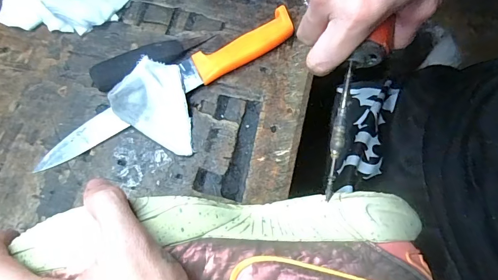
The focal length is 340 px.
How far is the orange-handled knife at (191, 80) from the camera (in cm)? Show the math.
Edge pixels: (35, 167), (292, 24)
Physical size across the line of sight ≈ 29.8 cm
Size in the image = √((292 − 35)² + (167 − 24)²) = 294 px
Depth = focal length × physical size / size in the image = 340 × 29.8 / 294 = 34.5 cm
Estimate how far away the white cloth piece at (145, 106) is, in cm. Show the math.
Edge pixels: (176, 64), (176, 155)
Physical size across the line of sight ≈ 8.8 cm
Size in the image = 155 − 64 = 91 px
Depth = focal length × physical size / size in the image = 340 × 8.8 / 91 = 32.9 cm
